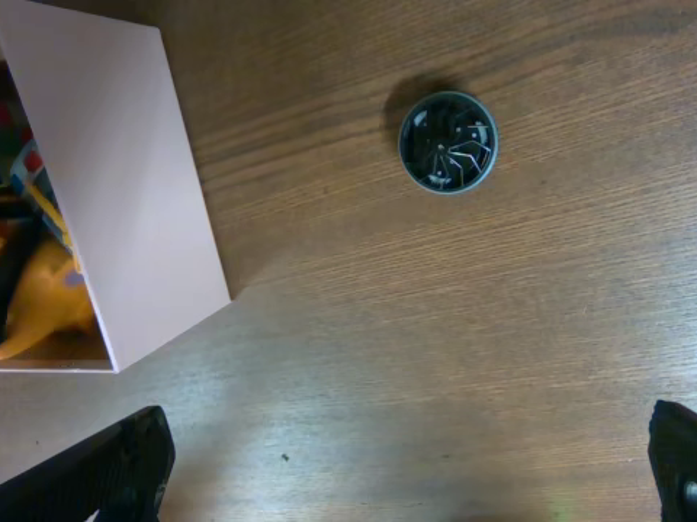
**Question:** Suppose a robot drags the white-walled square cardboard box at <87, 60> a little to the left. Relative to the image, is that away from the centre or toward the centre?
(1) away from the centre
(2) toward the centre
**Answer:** 1

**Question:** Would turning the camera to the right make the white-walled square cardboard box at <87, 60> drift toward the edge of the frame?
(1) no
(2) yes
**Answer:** 2

